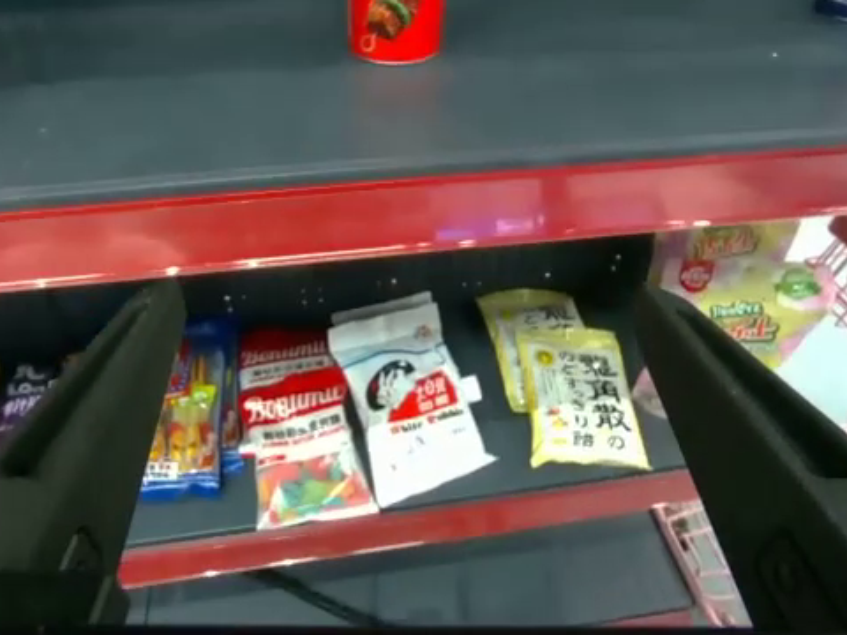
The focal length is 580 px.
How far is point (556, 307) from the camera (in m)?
0.797
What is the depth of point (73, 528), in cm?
7.7
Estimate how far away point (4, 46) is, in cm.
44.6
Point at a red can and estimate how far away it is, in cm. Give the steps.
Pixel: (382, 29)
Opposite edges: (350, 32), (442, 32)
Size in pixels = 442 - 350 = 92 px
Real size ~ 6.5 cm
Depth = focal length * real size / size in pixels = 580 * 6.5 / 92 = 41.0 cm
